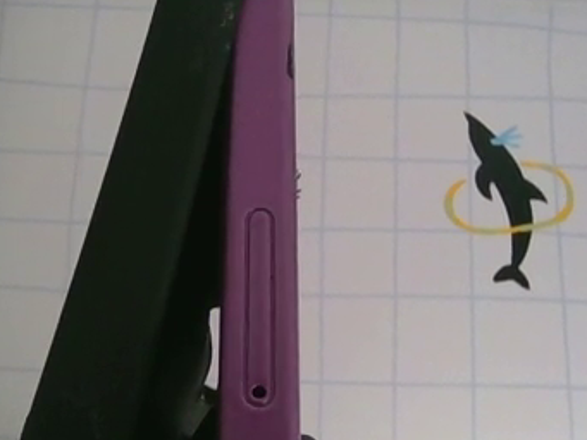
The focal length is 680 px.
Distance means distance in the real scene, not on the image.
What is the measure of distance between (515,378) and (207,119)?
66.7cm

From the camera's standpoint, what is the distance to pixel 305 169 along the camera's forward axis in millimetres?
696

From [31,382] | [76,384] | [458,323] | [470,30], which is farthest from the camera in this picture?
[470,30]

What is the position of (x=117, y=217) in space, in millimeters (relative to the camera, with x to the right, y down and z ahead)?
(-17, 0, 65)

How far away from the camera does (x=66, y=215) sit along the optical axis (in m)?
0.658

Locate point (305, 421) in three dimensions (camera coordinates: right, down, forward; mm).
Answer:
(11, 194, 642)

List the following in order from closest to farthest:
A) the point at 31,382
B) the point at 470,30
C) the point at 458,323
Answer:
the point at 31,382
the point at 458,323
the point at 470,30

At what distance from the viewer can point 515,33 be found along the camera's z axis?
0.754 m

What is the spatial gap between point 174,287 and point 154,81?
2.2 cm

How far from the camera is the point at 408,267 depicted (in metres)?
0.686

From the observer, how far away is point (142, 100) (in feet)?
0.229

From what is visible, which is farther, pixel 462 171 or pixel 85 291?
pixel 462 171

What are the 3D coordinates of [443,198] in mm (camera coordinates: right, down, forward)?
(152, -21, 705)

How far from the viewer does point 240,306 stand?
0.212 feet

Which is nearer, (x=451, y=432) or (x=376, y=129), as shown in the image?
(x=451, y=432)

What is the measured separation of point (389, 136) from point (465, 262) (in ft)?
0.492

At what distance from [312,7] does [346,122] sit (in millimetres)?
134

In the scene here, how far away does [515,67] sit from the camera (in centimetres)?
74.5

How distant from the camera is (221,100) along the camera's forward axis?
2.88 inches

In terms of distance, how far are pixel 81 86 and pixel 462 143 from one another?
40.0 cm

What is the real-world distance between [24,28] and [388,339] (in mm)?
493

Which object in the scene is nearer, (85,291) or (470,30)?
(85,291)

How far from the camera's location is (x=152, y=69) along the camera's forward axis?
2.80 inches
